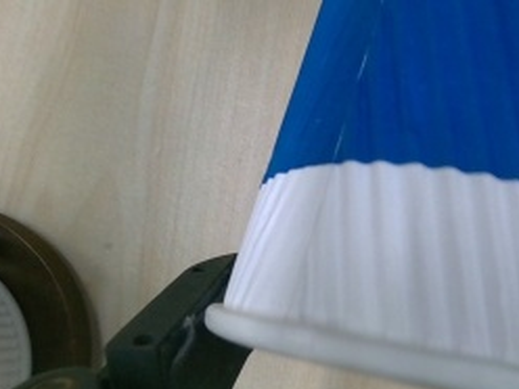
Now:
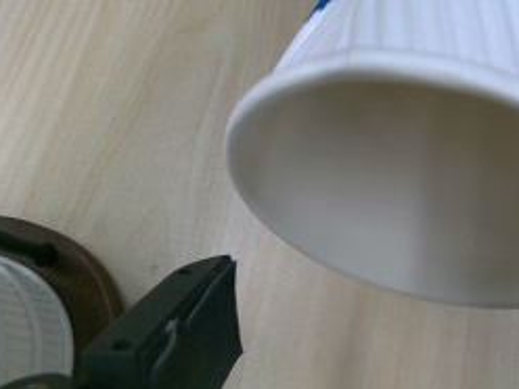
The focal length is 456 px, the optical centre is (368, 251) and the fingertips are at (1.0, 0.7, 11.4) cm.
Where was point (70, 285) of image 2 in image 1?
[16, 272]
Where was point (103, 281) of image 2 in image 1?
[52, 265]
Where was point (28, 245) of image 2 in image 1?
out of view
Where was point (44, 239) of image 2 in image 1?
out of view
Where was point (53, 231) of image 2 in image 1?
out of view
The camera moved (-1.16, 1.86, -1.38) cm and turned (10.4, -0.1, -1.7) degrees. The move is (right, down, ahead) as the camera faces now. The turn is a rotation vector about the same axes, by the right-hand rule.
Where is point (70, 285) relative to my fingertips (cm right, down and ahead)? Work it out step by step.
In image 1: (16, 272)
Lens distortion: small
Corrected for the turn = (16, 272) rotated by (-10.4, 0.1, 1.7) degrees = (7, 346)
Disparity in x = 7 - 70 = -63 px
Pixels from centre = 7 - 368 = -361 px
Depth = (focal length * move right - pixels from centre * move ahead) / disparity = (456 * (-1.16) - (-361) * (-1.38)) / (-63) = (-528.96 - 498.18) / (-63) = -1027.14 / (-63) = 16.3 cm
Right of the camera = (x - centre x) * depth / focal length = (70 - 368) * 16.3 / 456 = -10.7 cm
Down from the camera = (y - centre y) * depth / focal length = (285 - 251) * 16.3 / 456 = 1.2 cm
Offset = (right, down, depth) - fingertips = (-10.7, 1.2, 16.3) - (1.0, 0.7, 11.4) = (-11.7, 0.5, 4.9) cm
Would the fingertips close on that exact spot? no
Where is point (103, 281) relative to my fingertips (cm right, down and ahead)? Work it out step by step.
In image 1: (52, 265)
Lens distortion: small
Corrected for the turn = (52, 265) rotated by (-10.4, 0.1, 1.7) degrees = (45, 339)
Disparity in x = 45 - 103 = -58 px
Pixels from centre = 45 - 368 = -323 px
Depth = (focal length * move right - pixels from centre * move ahead) / disparity = (456 * (-1.16) - (-323) * (-1.38)) / (-58) = (-528.96 - 445.74) / (-58) = -974.7 / (-58) = 16.8 cm
Right of the camera = (x - centre x) * depth / focal length = (103 - 368) * 16.8 / 456 = -9.8 cm
Down from the camera = (y - centre y) * depth / focal length = (281 - 251) * 16.8 / 456 = 1.1 cm
Offset = (right, down, depth) - fingertips = (-9.8, 1.1, 16.8) - (1.0, 0.7, 11.4) = (-10.8, 0.4, 5.4) cm
Would the fingertips close on that exact spot? no
